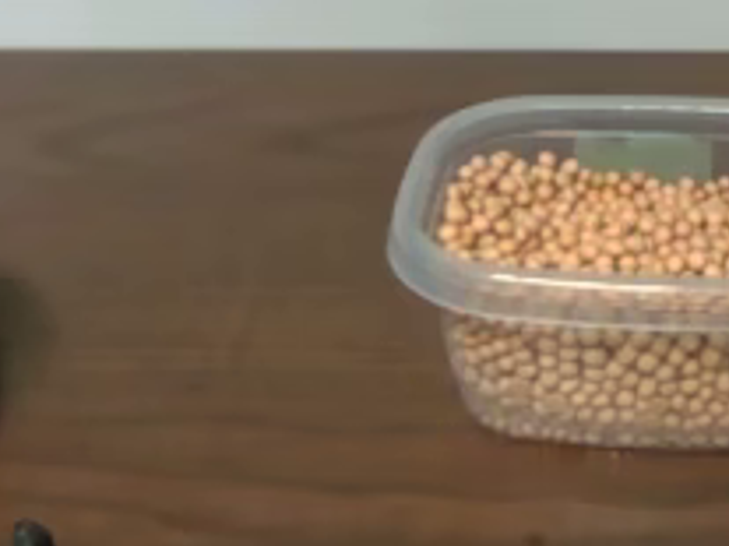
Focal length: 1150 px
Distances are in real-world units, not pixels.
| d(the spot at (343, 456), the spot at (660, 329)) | 11cm |
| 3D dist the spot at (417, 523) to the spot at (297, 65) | 34cm |
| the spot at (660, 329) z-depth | 30cm |
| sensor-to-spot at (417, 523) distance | 34cm |
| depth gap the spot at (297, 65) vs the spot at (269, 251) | 15cm |
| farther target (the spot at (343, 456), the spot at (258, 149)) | the spot at (258, 149) |
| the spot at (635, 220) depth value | 35cm |
